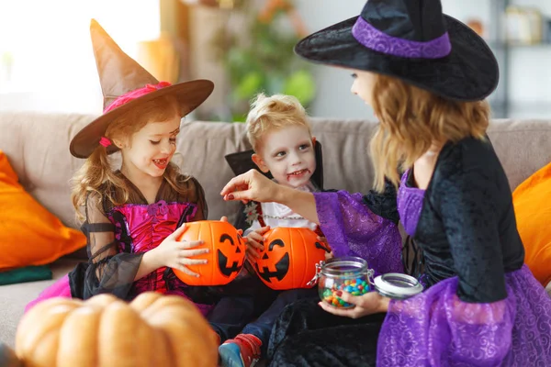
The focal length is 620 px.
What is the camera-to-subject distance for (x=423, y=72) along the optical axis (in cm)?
143

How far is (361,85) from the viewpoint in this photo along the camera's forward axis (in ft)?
5.06

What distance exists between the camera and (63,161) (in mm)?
2764

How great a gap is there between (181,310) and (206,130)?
156 cm

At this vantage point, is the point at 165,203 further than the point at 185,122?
No

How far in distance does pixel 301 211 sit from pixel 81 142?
79 cm

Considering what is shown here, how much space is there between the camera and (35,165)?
280 centimetres

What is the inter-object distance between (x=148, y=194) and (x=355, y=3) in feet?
13.0

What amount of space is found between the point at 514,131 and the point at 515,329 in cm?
105

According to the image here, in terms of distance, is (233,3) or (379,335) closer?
(379,335)

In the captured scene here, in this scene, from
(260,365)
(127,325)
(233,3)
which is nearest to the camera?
(127,325)

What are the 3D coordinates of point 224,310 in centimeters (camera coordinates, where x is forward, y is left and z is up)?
(213, 18, -44)

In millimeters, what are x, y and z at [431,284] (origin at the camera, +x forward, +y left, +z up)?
(1695, -427, -278)

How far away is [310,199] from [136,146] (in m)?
0.62

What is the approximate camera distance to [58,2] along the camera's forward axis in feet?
12.4

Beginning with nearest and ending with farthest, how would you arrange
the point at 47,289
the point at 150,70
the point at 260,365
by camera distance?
the point at 260,365, the point at 47,289, the point at 150,70

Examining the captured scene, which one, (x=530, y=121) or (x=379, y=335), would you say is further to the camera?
(x=530, y=121)

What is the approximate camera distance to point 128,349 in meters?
1.10

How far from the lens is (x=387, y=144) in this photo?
1.54 m

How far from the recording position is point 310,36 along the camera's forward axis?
65.9 inches

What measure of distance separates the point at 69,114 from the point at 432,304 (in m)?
2.03

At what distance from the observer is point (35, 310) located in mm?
1238

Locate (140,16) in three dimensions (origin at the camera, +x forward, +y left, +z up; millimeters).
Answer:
(4277, 937, 1153)
